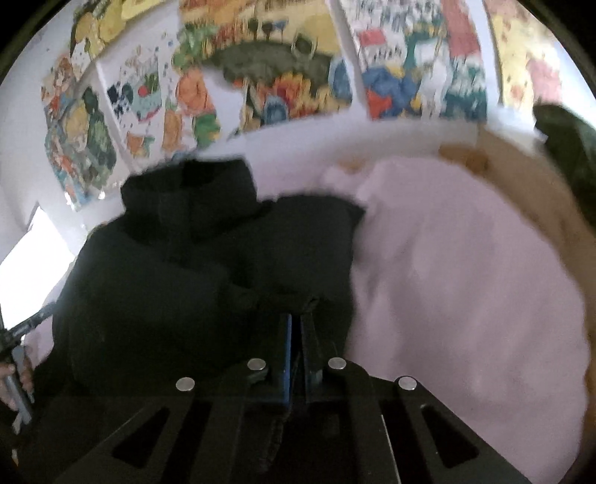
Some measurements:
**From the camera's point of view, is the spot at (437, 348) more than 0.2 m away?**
nope

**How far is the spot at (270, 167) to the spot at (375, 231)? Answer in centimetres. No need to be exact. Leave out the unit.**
30

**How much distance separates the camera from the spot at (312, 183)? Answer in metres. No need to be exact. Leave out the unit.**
0.35

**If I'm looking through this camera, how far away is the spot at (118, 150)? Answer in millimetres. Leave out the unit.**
430

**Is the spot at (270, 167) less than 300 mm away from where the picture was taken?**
nope

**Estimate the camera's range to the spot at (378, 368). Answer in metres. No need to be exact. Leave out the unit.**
0.16

